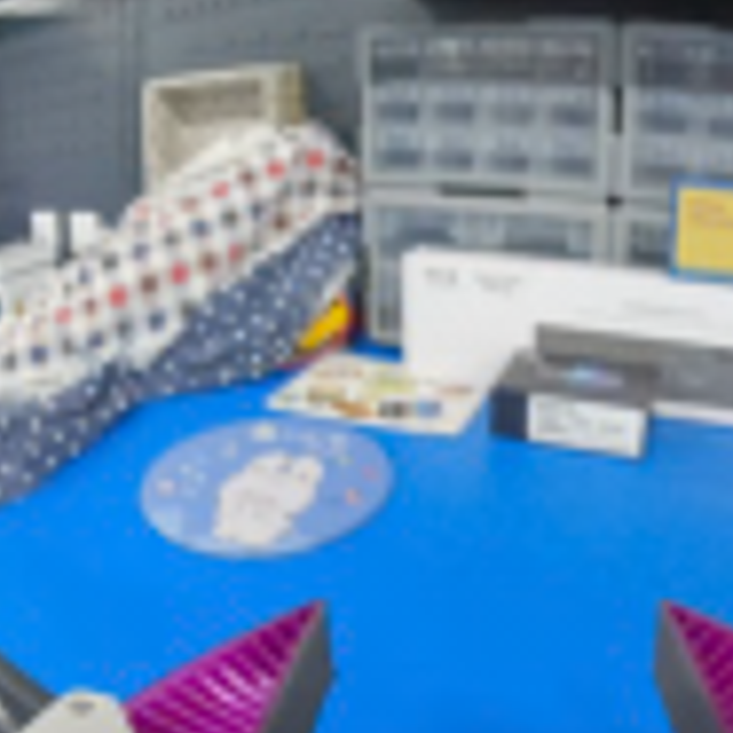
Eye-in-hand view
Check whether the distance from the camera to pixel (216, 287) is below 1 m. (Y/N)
Y.
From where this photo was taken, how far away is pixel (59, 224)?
1.300 m.
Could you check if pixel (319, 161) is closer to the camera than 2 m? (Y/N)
Y.
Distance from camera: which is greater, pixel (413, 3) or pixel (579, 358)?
Pixel (413, 3).
